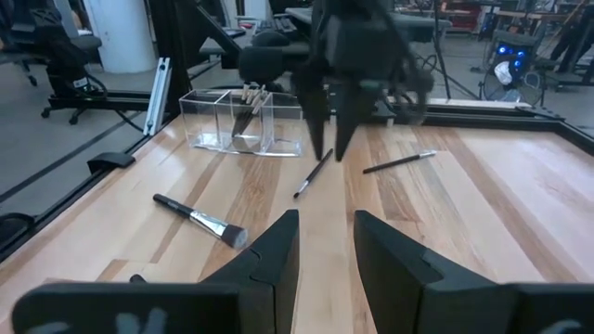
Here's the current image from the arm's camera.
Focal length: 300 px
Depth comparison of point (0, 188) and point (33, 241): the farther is point (0, 188).
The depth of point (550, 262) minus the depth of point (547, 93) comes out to -3256 mm.
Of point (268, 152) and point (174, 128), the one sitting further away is point (174, 128).
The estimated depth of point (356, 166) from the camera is 434 mm.
